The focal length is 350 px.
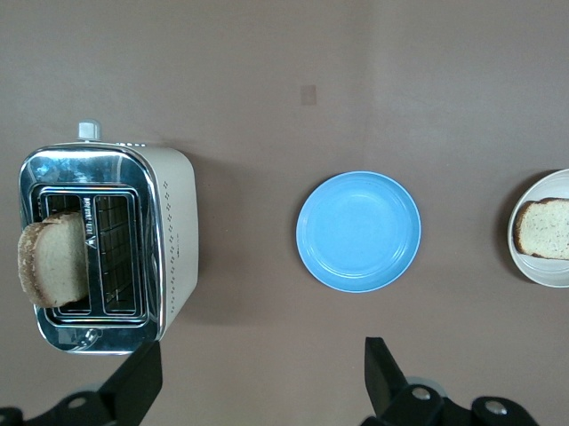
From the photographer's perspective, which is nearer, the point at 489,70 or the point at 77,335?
the point at 77,335

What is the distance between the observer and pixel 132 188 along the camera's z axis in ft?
1.208

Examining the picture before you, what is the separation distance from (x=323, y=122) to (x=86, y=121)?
366 mm

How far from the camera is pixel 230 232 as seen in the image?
56.6cm

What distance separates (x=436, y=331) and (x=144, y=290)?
0.488 metres

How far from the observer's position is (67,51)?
512 millimetres

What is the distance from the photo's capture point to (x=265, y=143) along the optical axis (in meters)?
0.541

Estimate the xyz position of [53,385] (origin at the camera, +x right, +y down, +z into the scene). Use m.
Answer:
(-0.420, 0.304, 0.614)

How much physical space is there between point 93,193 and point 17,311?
1.272 feet

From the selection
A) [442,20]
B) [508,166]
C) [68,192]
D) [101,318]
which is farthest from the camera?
[508,166]

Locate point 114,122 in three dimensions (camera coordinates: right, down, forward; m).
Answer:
(-0.269, -0.146, 0.532)

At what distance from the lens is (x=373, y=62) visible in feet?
1.707

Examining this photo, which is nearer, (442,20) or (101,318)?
(101,318)

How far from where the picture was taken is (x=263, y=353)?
23.91 inches

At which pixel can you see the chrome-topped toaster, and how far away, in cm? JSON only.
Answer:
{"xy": [111, 244], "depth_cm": 40.8}

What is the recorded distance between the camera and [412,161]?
0.548 metres

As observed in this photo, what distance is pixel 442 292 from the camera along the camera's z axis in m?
0.590

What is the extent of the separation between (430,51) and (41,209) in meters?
0.562
